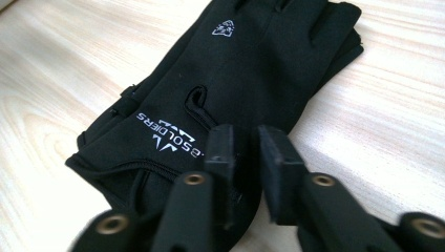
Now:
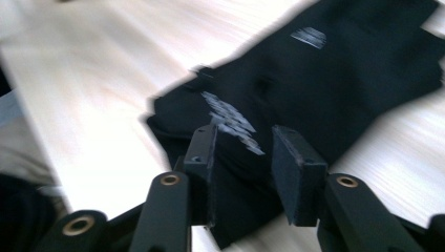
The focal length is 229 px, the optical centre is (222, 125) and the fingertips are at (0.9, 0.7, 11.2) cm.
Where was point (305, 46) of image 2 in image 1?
[221, 39]
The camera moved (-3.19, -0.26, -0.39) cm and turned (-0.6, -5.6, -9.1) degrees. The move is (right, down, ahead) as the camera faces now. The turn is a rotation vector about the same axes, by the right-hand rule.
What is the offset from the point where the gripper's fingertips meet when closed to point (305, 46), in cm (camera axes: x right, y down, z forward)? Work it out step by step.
Same point in image 1: (221, 39)
Lens distortion: small
Without the rotation = (221, 39) rotated by (0.6, 5.6, 9.1) degrees = (257, 38)
Parallax in x = 257 - 305 = -48 px
Pixels from centre = 257 - 222 = 35 px
Depth = (focal length · move right - pixels from centre · move ahead) / parallax = (229 · (-3.19) - 35 · (-0.39)) / (-48) = (-730.51 - (-13.65)) / (-48) = -716.86 / (-48) = 14.9 cm
Right of the camera = (x - centre x) · depth / focal length = (305 - 222) · 14.9 / 229 = 5.4 cm
Down from the camera = (y - centre y) · depth / focal length = (46 - 125) · 14.9 / 229 = -5.1 cm
Offset = (right, down, depth) - fingertips = (5.4, -5.1, 14.9) - (0.9, 0.7, 11.2) = (4.5, -5.8, 3.7) cm
Between the fingers? no
